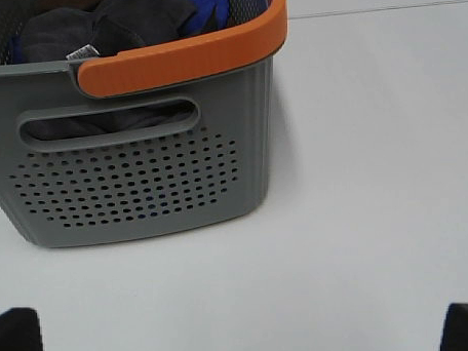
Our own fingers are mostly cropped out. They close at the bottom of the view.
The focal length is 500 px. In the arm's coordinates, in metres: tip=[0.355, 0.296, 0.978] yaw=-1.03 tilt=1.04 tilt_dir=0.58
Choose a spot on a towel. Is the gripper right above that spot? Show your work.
Towel: at (111, 27)
Going straight down, the gripper lands: below the image
Gap right in the image ≈ -0.132 m
Gap up in the image ≈ 0.396 m
Image right, in the arm's axes = (cos(yaw), sin(yaw)) = (cos(-1.03), sin(-1.03)) = (0.515, -0.857)
Image up, in the arm's axes = (-sin(yaw), cos(yaw)) = (0.857, 0.515)
Move = gap right · image right + gap up · image up = -0.132 · (0.515, -0.857) + 0.396 · (0.857, 0.515) = (0.271, 0.317) m
New position = tip + move = (0.355, 0.296) + (0.271, 0.317) = (0.626, 0.613) m
Length of the move = √(0.271² + 0.317²) = 0.417 m
Lined up (within 0.02 m)? 0.417 ≥ 0.02, so no
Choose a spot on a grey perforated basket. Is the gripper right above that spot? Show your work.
Grey perforated basket: at (142, 181)
Going straight down, the gripper lands: below the image
Gap right in the image ≈ -0.086 m
Gap up in the image ≈ 0.215 m
Image right, in the arm's axes = (cos(yaw), sin(yaw)) = (cos(-1.03), sin(-1.03)) = (0.515, -0.857)
Image up, in the arm's axes = (-sin(yaw), cos(yaw)) = (0.857, 0.515)
Move = gap right · image right + gap up · image up = -0.086 · (0.515, -0.857) + 0.215 · (0.857, 0.515) = (0.140, 0.184) m
New position = tip + move = (0.355, 0.296) + (0.140, 0.184) = (0.495, 0.480) m
Length of the move = √(0.140² + 0.184²) = 0.231 m
Lined up (within 0.02 m)? 0.231 ≥ 0.02, so no
